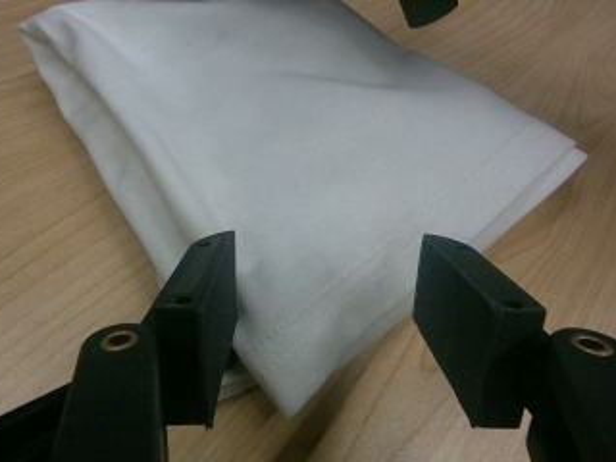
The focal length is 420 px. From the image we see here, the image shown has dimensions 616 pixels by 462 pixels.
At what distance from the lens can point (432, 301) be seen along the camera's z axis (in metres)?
0.090

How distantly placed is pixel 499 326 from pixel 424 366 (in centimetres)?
6.8

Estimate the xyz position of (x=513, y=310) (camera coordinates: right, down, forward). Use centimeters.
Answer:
(3.2, 1.3, 6.8)

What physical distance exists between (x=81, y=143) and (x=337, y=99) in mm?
108

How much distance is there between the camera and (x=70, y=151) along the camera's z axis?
16.5 cm

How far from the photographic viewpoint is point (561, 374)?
0.202 ft

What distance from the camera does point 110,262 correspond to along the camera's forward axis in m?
0.136

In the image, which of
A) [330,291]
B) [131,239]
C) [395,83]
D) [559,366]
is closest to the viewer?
[559,366]

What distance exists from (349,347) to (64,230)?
10.5 centimetres

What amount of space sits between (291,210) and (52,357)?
0.081 meters

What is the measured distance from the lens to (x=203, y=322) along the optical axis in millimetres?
68

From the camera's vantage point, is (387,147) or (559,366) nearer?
(559,366)

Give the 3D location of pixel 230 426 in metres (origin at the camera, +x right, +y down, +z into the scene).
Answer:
(-0.021, 0.052, 0.110)

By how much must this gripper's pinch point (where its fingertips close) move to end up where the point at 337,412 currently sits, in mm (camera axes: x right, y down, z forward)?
(5, 44, 5)

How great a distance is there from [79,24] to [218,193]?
10.7 centimetres

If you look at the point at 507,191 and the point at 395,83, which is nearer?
the point at 507,191

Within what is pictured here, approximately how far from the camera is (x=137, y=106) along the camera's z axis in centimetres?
15.2

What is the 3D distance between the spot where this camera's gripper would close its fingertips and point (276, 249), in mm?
14

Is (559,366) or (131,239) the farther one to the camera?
(131,239)

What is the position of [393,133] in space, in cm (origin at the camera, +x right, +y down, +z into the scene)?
(3.4, -3.9, 16.7)

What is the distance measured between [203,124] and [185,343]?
0.364 feet

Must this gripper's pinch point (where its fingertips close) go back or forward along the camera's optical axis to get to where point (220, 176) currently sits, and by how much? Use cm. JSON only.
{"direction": "forward", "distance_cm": 2.6}

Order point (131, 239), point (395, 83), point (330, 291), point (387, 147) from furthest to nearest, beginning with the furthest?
point (395, 83)
point (387, 147)
point (131, 239)
point (330, 291)

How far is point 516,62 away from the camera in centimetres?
27.8

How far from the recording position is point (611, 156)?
0.225 m

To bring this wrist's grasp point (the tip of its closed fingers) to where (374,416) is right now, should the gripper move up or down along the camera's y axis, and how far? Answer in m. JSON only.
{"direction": "down", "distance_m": 0.045}

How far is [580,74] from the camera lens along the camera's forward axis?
28.1 cm
